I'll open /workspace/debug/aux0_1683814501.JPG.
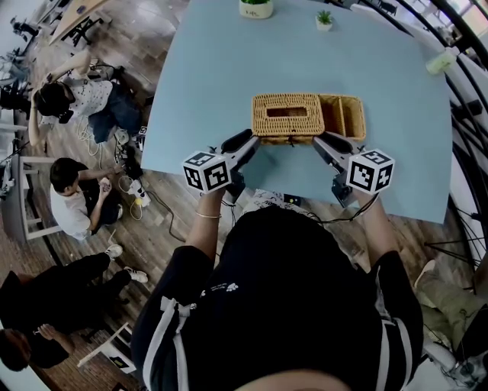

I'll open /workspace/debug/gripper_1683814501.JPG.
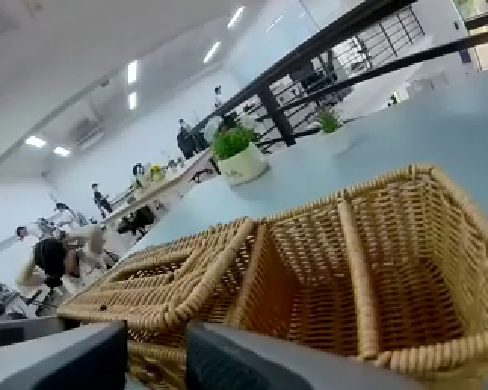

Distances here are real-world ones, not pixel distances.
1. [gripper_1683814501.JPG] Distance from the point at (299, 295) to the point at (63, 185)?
5.96 m
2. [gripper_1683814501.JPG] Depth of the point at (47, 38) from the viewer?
1.77 m
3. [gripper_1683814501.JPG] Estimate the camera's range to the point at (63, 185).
4.32 m
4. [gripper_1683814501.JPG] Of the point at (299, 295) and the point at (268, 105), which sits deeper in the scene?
The point at (268, 105)
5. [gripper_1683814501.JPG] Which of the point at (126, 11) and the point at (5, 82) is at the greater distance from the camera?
The point at (126, 11)
